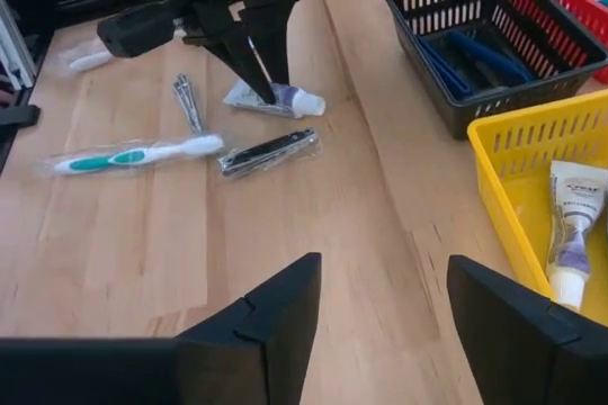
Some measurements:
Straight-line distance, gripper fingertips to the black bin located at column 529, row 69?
26.8 cm

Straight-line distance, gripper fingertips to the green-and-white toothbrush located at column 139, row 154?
28.0 cm

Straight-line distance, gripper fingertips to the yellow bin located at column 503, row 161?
16.0 cm

